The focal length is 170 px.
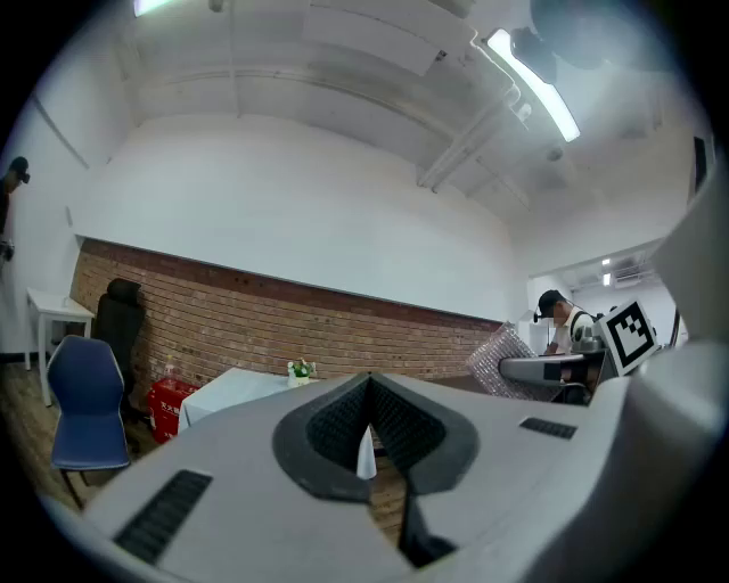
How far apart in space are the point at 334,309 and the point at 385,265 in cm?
52.3

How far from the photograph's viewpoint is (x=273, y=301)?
1.142 metres

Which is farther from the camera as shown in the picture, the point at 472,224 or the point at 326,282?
the point at 472,224

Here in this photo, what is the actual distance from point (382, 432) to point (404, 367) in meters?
1.475

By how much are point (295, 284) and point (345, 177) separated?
40.87 inches

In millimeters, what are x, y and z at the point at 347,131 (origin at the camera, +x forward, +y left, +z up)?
(1438, 183, 1703)

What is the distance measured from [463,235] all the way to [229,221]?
2253mm

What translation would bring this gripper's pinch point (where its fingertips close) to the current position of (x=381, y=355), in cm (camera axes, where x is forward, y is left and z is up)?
(123.7, -12.2, -47.8)

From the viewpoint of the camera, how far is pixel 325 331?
123.1cm

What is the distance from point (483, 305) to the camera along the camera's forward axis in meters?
1.718

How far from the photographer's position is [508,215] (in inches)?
86.77

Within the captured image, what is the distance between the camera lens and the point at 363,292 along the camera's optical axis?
4.079 ft

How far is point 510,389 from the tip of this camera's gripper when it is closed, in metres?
0.201

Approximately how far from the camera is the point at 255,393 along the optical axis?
28.01 inches

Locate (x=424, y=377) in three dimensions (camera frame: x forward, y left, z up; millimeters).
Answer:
(1450, -548, -806)

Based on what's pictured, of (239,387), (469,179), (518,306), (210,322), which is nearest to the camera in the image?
(239,387)

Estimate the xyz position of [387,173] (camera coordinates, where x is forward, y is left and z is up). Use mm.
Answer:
(1554, -233, 1203)

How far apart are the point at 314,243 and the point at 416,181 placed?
4.511 ft

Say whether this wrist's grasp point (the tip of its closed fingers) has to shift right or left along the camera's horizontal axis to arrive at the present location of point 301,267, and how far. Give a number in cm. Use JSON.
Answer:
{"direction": "left", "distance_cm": 43.8}

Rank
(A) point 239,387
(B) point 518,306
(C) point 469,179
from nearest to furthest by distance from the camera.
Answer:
(A) point 239,387 → (C) point 469,179 → (B) point 518,306

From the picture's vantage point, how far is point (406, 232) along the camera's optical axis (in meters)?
1.482

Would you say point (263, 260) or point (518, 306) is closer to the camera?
point (263, 260)

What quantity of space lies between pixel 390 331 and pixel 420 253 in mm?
754

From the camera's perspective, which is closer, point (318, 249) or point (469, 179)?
point (318, 249)

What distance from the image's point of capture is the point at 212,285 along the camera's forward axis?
3.273ft

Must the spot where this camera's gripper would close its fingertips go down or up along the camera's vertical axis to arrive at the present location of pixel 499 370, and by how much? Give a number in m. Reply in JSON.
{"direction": "down", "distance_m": 0.052}

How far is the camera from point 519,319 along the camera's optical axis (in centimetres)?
202.6
